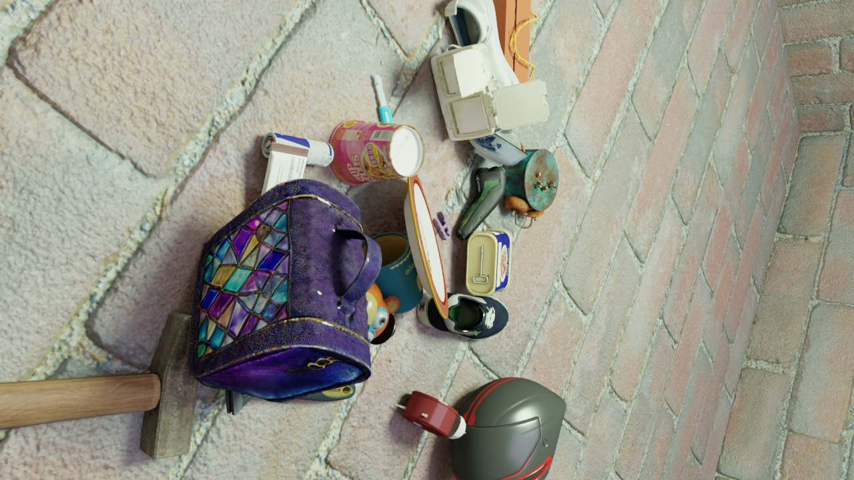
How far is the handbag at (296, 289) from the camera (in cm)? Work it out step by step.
Edges: (283, 183), (283, 401)
Real span across the line of sight ≈ 23.9 cm
Apparent span = 401 − 183 = 218 px
Focal length ≈ 610 px
Depth = focal length × real span ÷ apparent span = 610 × 23.9 ÷ 218 = 66.9 cm
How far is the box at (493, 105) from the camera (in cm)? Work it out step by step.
Edges: (441, 110), (545, 83)
Real span across the line of sight ≈ 16.3 cm
Apparent span = √((545 − 441)² + (110 − 83)²) = 107 px
Depth = focal length × real span ÷ apparent span = 610 × 16.3 ÷ 107 = 92.9 cm
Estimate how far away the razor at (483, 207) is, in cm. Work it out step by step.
Edges: (490, 167), (465, 239)
Real span across the line of sight ≈ 13.5 cm
Apparent span = √((490 − 465)² + (239 − 167)²) = 76 px
Depth = focal length × real span ÷ apparent span = 610 × 13.5 ÷ 76 = 108.4 cm
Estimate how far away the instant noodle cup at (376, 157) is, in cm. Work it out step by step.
Edges: (328, 143), (423, 143)
Real span across the line of sight ≈ 13.1 cm
Apparent span = 423 − 328 = 95 px
Depth = focal length × real span ÷ apparent span = 610 × 13.1 ÷ 95 = 84.1 cm
